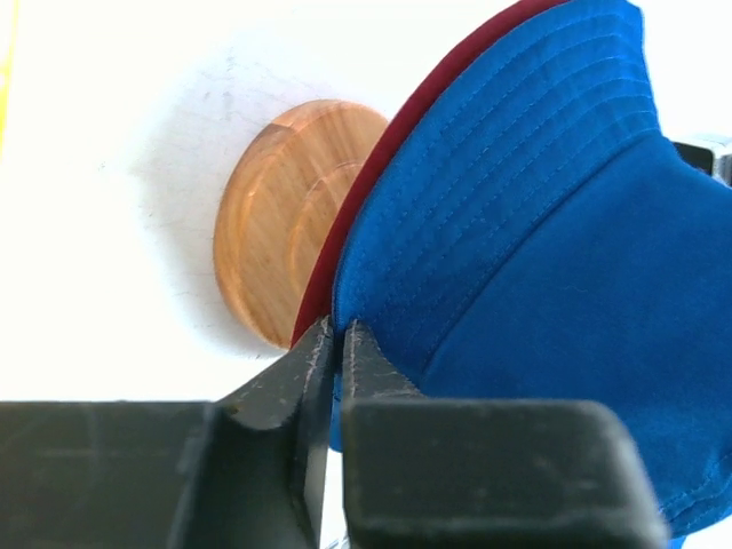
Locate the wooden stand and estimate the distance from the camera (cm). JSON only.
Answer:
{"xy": [277, 235], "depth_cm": 23.4}

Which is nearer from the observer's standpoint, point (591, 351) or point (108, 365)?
point (591, 351)

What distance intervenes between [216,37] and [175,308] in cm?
12.8

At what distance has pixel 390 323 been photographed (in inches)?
6.02

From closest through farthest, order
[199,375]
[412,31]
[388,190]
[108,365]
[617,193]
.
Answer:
[388,190], [617,193], [108,365], [199,375], [412,31]

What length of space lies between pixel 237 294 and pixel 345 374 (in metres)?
0.151

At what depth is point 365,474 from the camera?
1.22 inches

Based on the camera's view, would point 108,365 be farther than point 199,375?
No

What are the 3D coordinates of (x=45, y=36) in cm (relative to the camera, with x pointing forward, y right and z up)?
(15.0, -10.5, 8.2)

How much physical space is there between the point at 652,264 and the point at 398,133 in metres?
0.114

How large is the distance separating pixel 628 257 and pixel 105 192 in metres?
0.210

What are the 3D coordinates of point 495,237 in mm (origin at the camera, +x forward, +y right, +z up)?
(167, 52, 16)

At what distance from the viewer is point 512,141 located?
15.8cm

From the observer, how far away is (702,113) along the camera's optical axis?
2.402ft

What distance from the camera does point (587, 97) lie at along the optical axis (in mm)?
169

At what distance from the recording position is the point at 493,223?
0.166m

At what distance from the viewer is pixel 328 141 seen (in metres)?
0.241

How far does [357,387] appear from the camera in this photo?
8.7 centimetres
